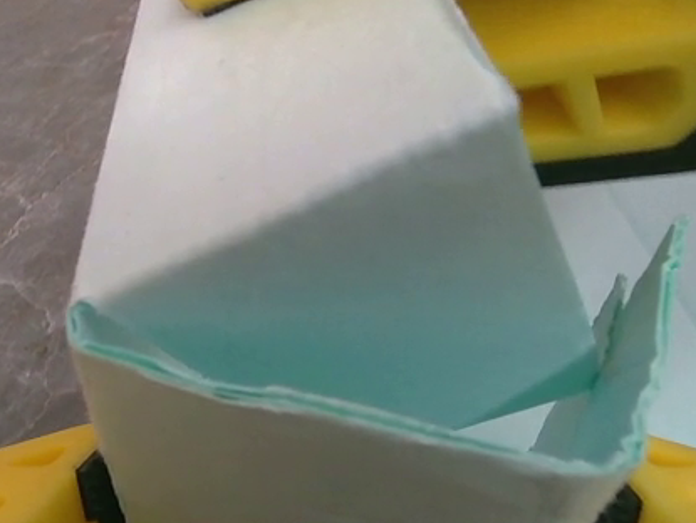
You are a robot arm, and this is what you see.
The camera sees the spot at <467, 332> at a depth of 0.065 m.
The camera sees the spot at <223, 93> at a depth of 0.067 m.
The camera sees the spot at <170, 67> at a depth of 0.074 m.
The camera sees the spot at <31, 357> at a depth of 0.188 m.
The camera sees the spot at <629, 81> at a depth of 0.082 m.
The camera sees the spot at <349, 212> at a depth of 0.056 m.
